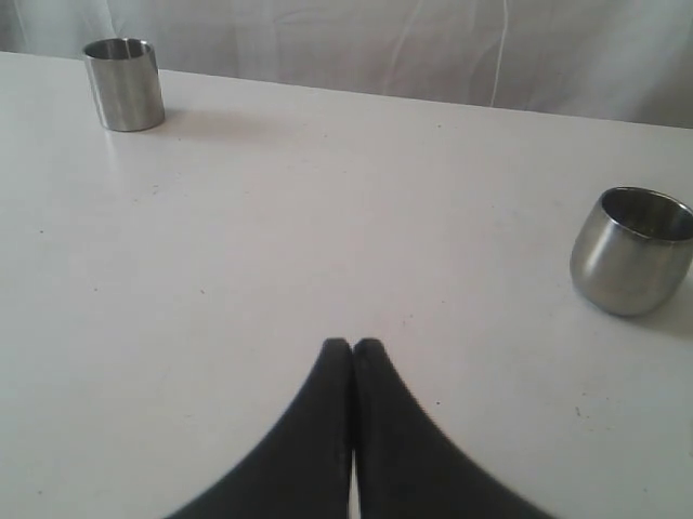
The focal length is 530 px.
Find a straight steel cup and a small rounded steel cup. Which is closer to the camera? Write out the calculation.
Straight steel cup: pixel (125, 82), depth ≈ 56.7 cm
Small rounded steel cup: pixel (631, 250), depth ≈ 35.7 cm
Compare the depths: 35.7 < 56.7
Closer: small rounded steel cup
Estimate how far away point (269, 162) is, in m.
0.56
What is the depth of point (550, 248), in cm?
46.5
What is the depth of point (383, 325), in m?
0.37
